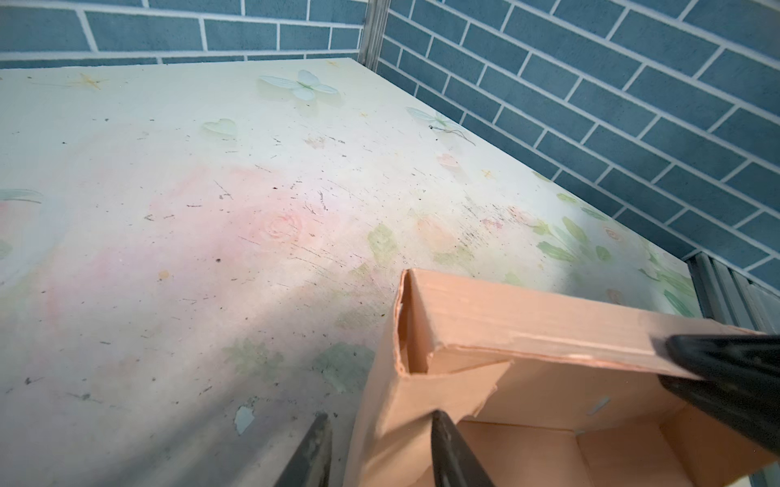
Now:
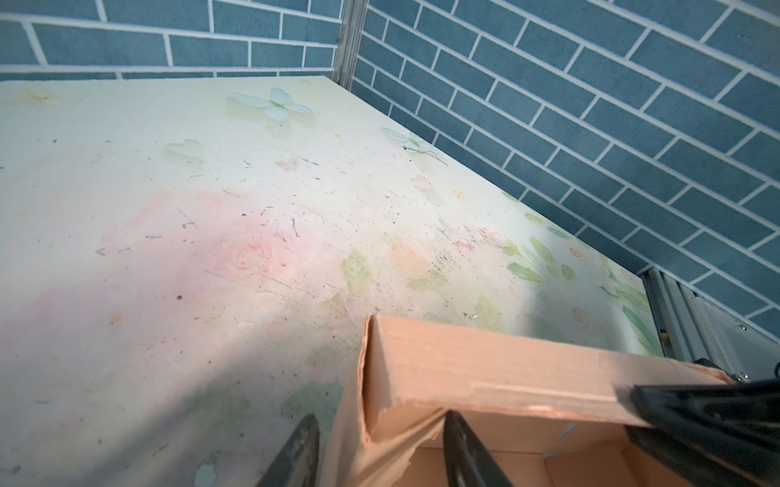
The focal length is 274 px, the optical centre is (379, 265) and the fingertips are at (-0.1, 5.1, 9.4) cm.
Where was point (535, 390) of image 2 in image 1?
[574, 341]
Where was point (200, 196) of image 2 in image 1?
[235, 170]
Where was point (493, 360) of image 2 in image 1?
[531, 314]
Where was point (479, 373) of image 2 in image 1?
[517, 324]
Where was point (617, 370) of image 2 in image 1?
[657, 328]
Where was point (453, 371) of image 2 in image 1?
[492, 322]
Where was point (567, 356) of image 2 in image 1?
[605, 313]
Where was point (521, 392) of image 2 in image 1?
[560, 342]
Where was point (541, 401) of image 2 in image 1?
[581, 351]
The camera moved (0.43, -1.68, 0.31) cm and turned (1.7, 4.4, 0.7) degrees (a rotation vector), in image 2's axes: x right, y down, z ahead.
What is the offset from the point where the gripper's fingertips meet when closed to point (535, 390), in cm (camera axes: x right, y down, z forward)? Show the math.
Match in image 1: (574, 341)
Lens distortion: small, but non-square pixels can throw off triangulation
Estimated depth ≈ 9.3 cm
Right of the camera ≈ 5.3 cm
Down from the camera ≈ 4.0 cm
Offset = (right, down, depth) - fingertips = (5.3, 4.0, 9.3) - (-0.1, 5.1, 9.4) = (5.4, -1.1, -0.1) cm
Between the fingers? no
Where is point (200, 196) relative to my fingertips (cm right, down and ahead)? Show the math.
Match in image 1: (235, 170)
Lens distortion: small, but non-square pixels can throw off triangulation
Estimated depth ≈ 25.7 cm
Right of the camera ≈ -16.8 cm
Down from the camera ≈ -6.1 cm
Offset = (right, down, depth) - fingertips = (-16.8, -6.1, 25.7) - (-0.1, 5.1, 9.4) = (-16.7, -11.2, 16.3) cm
Between the fingers? no
